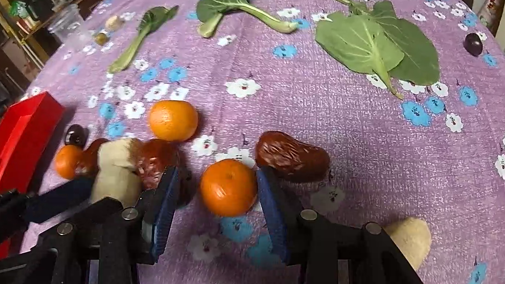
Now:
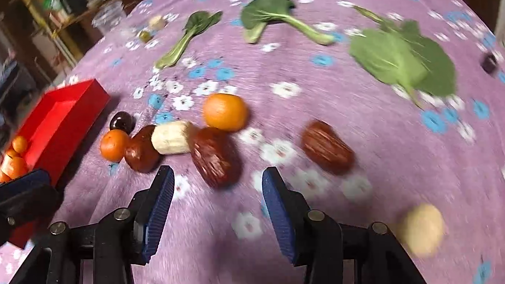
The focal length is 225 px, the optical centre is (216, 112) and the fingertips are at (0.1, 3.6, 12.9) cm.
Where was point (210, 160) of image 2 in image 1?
[155, 177]
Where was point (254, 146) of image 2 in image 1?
[207, 157]
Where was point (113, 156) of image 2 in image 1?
[67, 174]
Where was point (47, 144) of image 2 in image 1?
[7, 163]
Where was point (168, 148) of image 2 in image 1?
[112, 166]
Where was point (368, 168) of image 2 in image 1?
[339, 174]
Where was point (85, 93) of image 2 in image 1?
[38, 107]
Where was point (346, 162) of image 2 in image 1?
[314, 168]
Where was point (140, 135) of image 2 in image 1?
[90, 150]
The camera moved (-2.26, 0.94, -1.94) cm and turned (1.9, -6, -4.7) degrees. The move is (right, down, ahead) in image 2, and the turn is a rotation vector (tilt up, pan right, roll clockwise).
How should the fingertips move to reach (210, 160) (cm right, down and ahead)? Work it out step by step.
Same point in image 1: (155, 177)
Lens distortion: too large to triangulate
Depth by eye ≈ 15.4 cm
Right of the camera = (x − centre x) × depth / focal length = (210 − 216) × 15.4 / 225 = -0.4 cm
Down from the camera = (y − centre y) × depth / focal length = (160 − 112) × 15.4 / 225 = 3.3 cm
From the fingertips = (right, down, depth) − fingertips = (-0.4, 3.3, 15.4) − (0.1, 3.6, 12.9) = (-0.5, -0.3, 2.5) cm
Between the fingers? no
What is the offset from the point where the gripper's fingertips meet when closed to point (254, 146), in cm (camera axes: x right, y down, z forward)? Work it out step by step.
Same point in image 1: (207, 157)
Lens distortion: small
Without the rotation = (207, 157) rotated by (-1.9, 6, 4.7) degrees = (227, 165)
Disparity in x = 227 − 254 = -27 px
Pixels from centre = 227 − 216 = 11 px
Depth = (focal length × move right − pixels from centre × move ahead) / disparity = (225 × (-2.26) − 11 × (-1.94)) / (-27) = (-508.5 − (-21.34)) / (-27) = -487.16 / (-27) = 18.0 cm
Right of the camera = (x − centre x) × depth / focal length = (254 − 216) × 18.0 / 225 = 3.0 cm
Down from the camera = (y − centre y) × depth / focal length = (146 − 112) × 18.0 / 225 = 2.7 cm
From the fingertips = (right, down, depth) − fingertips = (3.0, 2.7, 18.0) − (0.1, 3.6, 12.9) = (2.9, -0.9, 5.1) cm
Between the fingers? no
